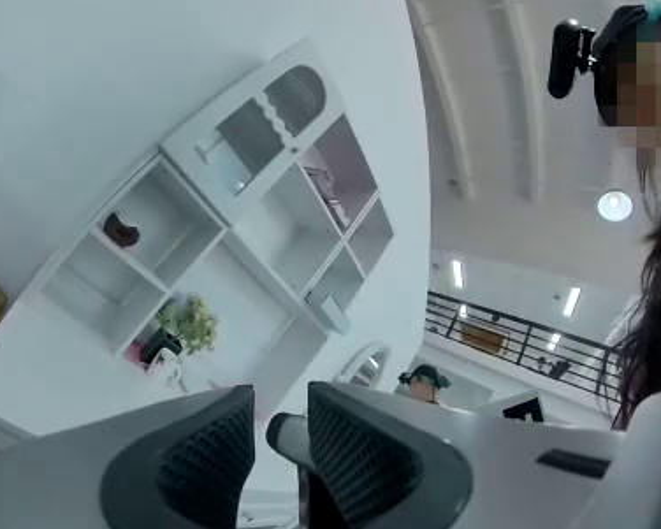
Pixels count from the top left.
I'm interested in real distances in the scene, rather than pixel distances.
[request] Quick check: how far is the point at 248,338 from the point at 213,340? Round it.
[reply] A straight line from the point at 248,338 to the point at 213,340 would be 24 centimeters long.
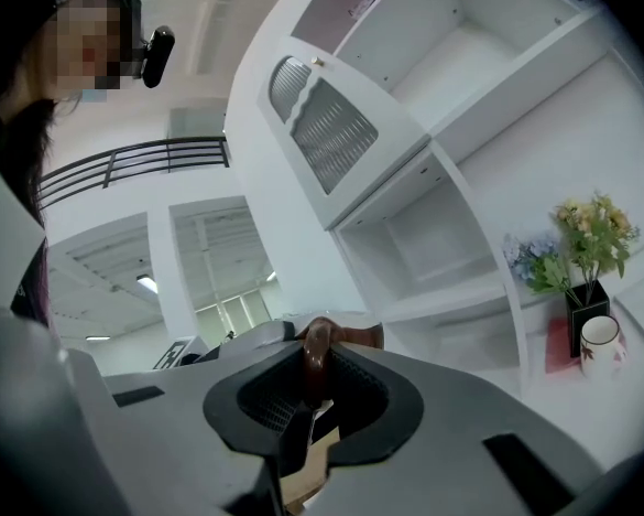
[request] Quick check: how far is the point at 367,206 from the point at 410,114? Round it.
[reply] A straight line from the point at 367,206 to the point at 410,114 would be 19 centimeters long.
